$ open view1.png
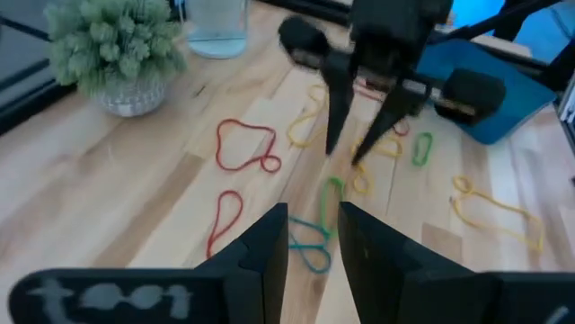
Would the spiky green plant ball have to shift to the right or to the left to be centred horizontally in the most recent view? right
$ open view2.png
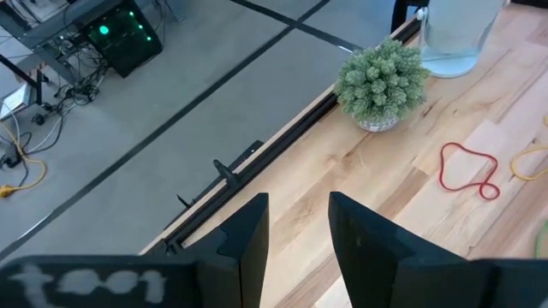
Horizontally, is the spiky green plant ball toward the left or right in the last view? right
